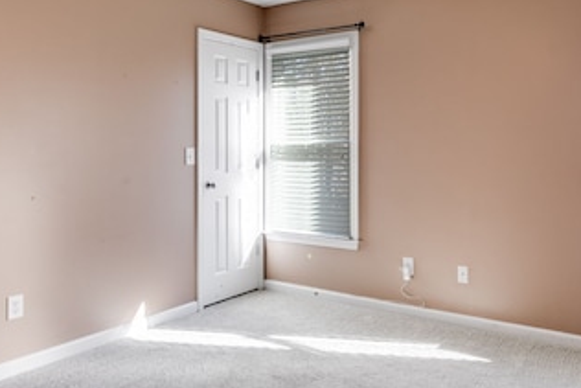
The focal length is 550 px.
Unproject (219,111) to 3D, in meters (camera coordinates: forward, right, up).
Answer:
(4.49, -0.57, 0.69)

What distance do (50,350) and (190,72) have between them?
2.11 m

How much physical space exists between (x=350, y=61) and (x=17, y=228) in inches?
103

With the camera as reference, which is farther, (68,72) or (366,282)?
(366,282)

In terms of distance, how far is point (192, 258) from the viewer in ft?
14.3

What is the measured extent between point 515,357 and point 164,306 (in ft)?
7.99

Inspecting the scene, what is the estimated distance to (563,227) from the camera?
346cm

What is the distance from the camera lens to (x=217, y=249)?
180 inches

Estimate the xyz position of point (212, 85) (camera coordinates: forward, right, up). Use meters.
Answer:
(4.40, -0.62, 0.88)

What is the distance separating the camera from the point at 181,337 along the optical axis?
3855 mm

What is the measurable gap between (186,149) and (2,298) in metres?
1.59

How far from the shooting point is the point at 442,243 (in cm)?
403

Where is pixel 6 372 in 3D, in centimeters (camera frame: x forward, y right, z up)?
(327, -157, -98)

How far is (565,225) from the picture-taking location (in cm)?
345

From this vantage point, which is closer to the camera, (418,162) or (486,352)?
(486,352)

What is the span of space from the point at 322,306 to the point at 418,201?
1.17 metres

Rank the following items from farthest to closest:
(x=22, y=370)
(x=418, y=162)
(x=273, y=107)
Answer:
(x=273, y=107) → (x=418, y=162) → (x=22, y=370)

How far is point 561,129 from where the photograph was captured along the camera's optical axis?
3411 mm

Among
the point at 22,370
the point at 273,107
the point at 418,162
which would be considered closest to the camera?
the point at 22,370

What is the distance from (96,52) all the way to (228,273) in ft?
6.75

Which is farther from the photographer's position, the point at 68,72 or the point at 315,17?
the point at 315,17

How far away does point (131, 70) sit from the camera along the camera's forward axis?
381cm

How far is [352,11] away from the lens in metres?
4.33
